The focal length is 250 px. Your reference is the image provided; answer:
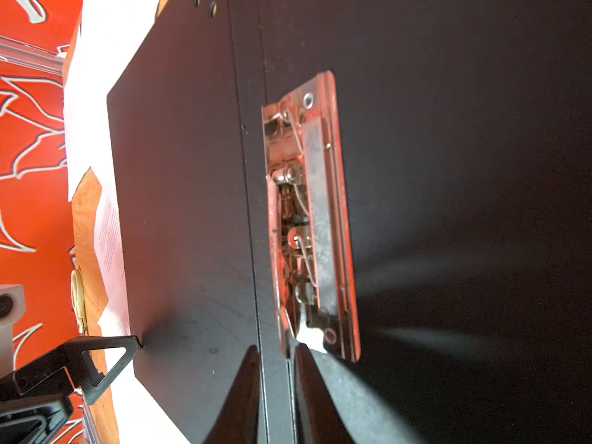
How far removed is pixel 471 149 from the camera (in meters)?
0.067

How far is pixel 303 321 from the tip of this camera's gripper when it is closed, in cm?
1.7

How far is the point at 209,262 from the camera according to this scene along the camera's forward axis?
15.2 centimetres

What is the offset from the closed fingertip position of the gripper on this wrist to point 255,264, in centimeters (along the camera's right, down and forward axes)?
(-1.3, -2.8, 3.0)

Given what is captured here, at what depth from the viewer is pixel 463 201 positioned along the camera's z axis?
0.069 metres

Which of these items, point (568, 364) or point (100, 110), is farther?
point (100, 110)

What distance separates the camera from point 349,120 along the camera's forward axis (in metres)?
0.086

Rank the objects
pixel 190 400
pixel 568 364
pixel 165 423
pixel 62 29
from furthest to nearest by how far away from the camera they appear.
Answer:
1. pixel 62 29
2. pixel 165 423
3. pixel 190 400
4. pixel 568 364

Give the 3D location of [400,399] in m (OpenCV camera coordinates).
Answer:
(0.033, 0.053, 0.084)

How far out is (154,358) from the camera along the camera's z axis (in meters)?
0.231

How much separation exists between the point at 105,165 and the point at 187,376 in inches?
10.91

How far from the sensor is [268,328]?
12.2 centimetres

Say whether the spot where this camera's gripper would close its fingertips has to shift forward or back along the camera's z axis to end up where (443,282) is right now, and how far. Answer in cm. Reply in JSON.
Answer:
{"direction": "back", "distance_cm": 2.2}

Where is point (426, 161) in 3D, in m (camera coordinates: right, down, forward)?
(0.037, -0.016, 0.073)

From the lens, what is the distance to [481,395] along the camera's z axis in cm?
7.1

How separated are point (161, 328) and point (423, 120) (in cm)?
24.0

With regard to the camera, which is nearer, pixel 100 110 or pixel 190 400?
pixel 190 400

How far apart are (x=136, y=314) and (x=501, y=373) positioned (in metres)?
0.301

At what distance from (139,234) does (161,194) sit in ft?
0.231

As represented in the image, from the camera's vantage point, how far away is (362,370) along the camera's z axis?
3.62 inches

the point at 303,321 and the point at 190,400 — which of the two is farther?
the point at 190,400

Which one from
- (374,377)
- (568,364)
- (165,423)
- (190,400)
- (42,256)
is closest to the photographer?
(568,364)

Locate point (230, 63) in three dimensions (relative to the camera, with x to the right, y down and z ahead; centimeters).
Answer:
(-3.4, -7.7, 12.5)

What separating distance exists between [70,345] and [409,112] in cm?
35.2

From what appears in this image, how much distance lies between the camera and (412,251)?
0.256 feet

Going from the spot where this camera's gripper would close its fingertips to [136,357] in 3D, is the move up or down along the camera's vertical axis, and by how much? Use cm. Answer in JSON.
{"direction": "down", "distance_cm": 9.5}
